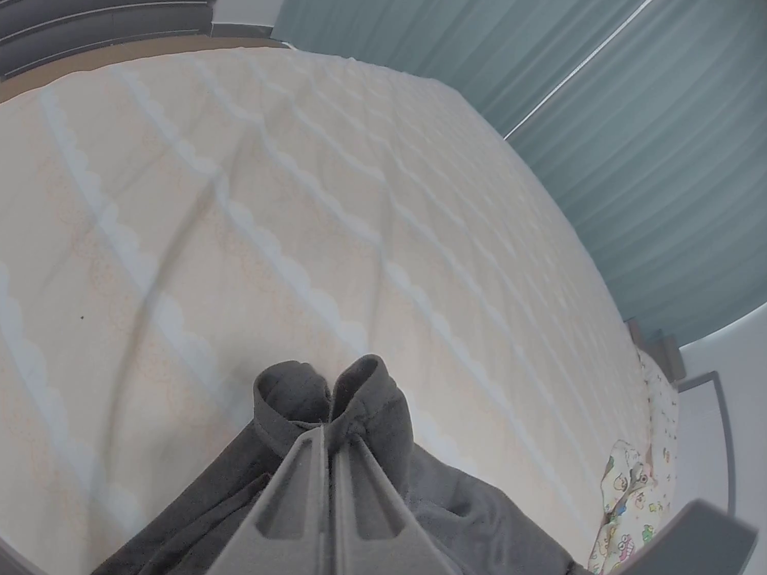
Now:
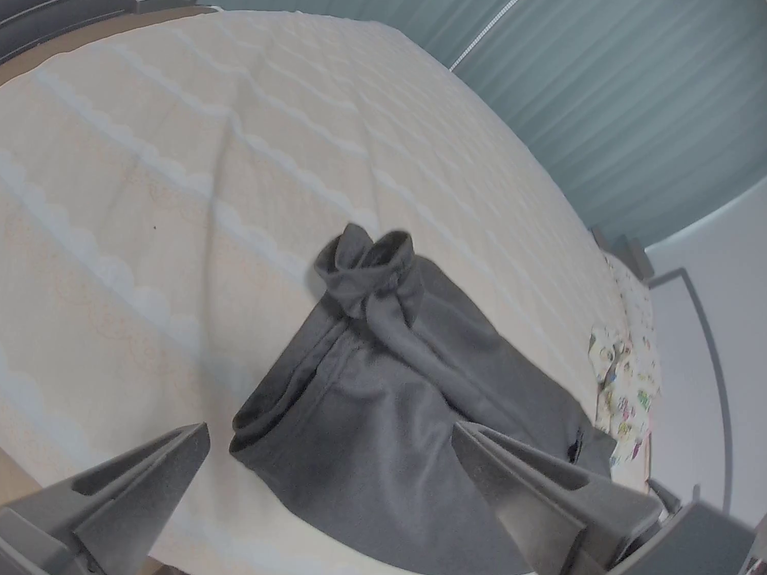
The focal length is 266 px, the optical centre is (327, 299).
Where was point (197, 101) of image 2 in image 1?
[189, 151]
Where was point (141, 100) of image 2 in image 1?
[127, 143]
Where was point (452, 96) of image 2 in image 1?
[503, 169]
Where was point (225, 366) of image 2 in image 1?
[119, 503]
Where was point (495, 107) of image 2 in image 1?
[545, 182]
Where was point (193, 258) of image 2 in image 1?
[110, 368]
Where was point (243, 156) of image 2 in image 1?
[215, 232]
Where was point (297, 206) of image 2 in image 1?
[262, 312]
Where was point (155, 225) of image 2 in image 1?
[82, 315]
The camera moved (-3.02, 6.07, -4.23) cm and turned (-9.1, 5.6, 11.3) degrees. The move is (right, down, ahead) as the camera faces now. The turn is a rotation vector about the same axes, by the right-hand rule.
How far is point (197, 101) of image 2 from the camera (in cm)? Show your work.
Same point in image 1: (189, 151)
Lens distortion: too large to triangulate
Estimated depth ≈ 18.6 cm
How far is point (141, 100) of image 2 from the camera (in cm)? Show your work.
Same point in image 1: (127, 143)
Lens distortion: too large to triangulate
Estimated depth ≈ 16.0 cm
